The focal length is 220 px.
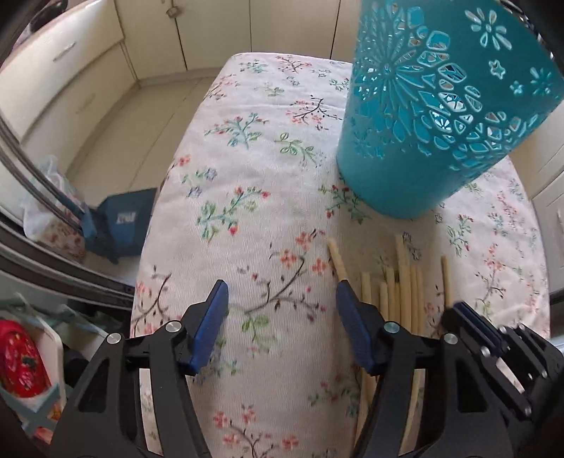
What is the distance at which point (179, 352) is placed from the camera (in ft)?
0.209

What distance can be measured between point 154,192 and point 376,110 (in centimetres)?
72.2

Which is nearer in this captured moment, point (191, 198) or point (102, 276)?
point (191, 198)

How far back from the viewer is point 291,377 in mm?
105

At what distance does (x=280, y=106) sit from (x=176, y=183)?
12.5 cm

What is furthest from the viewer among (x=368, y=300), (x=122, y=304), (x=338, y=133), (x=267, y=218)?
(x=122, y=304)

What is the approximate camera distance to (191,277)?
0.412 feet

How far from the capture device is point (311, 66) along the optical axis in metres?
0.234

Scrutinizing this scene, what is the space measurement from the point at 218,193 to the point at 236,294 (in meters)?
0.072

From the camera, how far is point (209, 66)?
84.7 centimetres

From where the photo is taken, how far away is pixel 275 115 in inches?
7.35

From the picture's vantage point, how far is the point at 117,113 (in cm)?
84.1

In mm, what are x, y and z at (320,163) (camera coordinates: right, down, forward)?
(32, -53, 167)

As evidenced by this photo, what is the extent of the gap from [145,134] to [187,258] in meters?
0.939

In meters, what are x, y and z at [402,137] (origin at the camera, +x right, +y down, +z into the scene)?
(0.061, -0.046, 0.090)

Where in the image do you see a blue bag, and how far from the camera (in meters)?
[123,226], 0.554 meters

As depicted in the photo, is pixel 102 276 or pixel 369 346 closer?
pixel 369 346

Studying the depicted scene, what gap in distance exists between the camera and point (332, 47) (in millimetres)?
696
